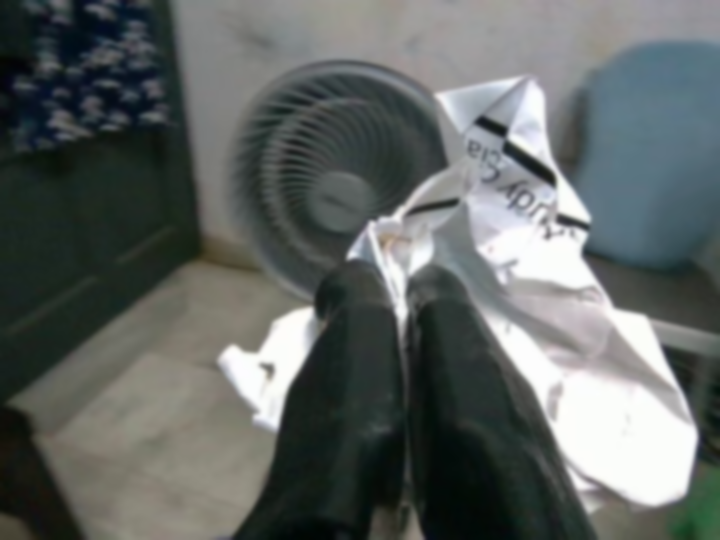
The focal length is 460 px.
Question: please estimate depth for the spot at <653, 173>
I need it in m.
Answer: Maybe 0.893 meters.

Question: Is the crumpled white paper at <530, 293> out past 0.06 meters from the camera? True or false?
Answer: true

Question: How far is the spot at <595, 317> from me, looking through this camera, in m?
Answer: It's roughly 0.104 meters from the lens.

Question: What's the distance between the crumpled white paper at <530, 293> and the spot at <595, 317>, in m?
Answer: Looks like 0.015 meters.

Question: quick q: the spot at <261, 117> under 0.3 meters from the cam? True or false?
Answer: false

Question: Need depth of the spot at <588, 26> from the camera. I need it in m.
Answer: Somewhere near 0.946 meters.

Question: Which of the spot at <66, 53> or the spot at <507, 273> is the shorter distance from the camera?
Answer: The spot at <507, 273> is in front.

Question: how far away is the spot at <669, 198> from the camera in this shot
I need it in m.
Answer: The spot at <669, 198> sits about 0.892 meters away.

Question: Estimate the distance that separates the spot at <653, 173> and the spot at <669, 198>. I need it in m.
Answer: approx 0.058 meters

